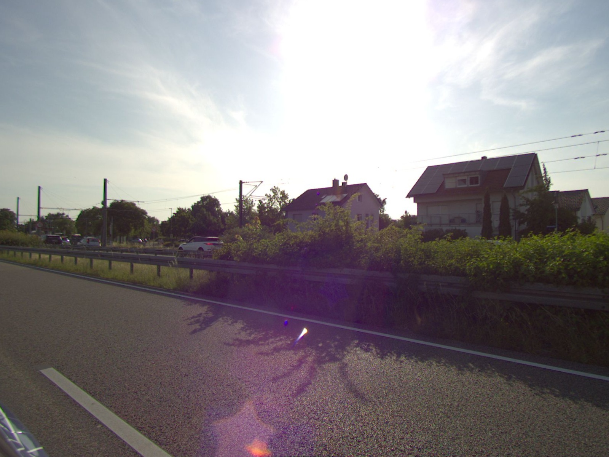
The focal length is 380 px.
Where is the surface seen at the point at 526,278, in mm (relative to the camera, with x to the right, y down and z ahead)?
(3024, 661, 5164)

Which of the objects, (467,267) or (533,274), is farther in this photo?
(467,267)

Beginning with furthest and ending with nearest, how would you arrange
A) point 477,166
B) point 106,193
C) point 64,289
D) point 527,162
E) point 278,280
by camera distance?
point 106,193 > point 477,166 > point 527,162 > point 64,289 > point 278,280

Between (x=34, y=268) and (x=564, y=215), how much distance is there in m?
35.3

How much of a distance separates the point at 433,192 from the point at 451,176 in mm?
2449

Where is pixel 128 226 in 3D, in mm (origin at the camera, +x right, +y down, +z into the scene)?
(-36579, -466, 79116)

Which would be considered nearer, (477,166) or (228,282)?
(228,282)

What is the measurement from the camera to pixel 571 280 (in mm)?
4686

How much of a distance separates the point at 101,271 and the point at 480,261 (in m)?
14.4

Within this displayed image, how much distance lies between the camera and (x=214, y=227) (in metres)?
69.6

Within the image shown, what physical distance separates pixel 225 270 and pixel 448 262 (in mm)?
5611

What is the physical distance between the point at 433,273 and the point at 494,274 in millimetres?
940

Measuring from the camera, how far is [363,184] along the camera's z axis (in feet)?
178

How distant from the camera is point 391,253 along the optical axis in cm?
706

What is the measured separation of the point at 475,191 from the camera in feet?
126

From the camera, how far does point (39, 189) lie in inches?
2967

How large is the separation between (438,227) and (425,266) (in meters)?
37.1

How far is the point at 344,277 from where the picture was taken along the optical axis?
7215 millimetres

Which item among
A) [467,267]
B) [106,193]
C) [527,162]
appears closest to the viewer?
[467,267]

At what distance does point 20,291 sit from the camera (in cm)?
1017

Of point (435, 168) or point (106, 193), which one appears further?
point (106, 193)

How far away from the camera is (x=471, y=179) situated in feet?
132

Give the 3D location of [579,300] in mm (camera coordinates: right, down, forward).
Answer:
(3498, 893, 4822)
